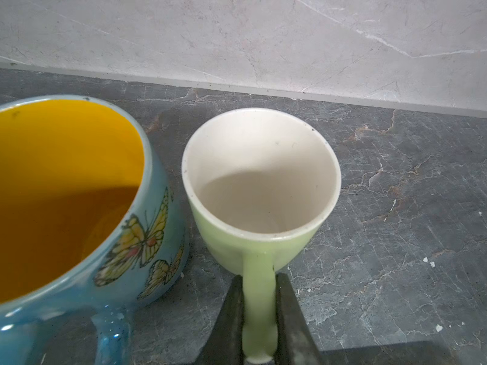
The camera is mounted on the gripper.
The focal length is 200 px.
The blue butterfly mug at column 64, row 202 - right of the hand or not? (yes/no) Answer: no
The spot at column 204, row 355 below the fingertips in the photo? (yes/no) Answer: yes
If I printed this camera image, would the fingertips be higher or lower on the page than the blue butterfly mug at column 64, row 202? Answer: lower
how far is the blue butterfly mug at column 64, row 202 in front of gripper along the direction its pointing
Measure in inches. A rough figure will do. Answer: 2
